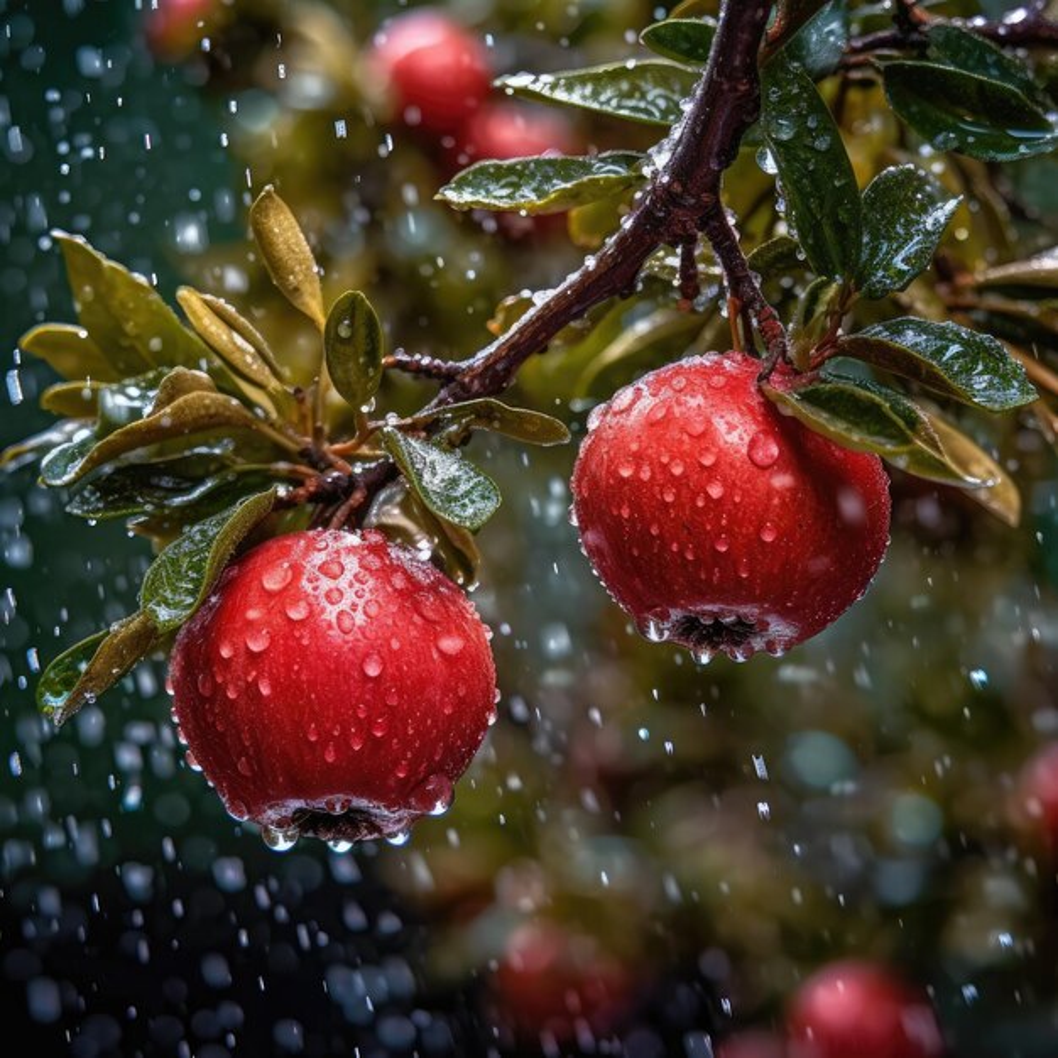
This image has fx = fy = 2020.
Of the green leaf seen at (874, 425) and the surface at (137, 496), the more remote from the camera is the surface at (137, 496).
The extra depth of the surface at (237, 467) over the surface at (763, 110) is 7.3 cm.
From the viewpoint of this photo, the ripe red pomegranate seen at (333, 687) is 48.4 cm away.
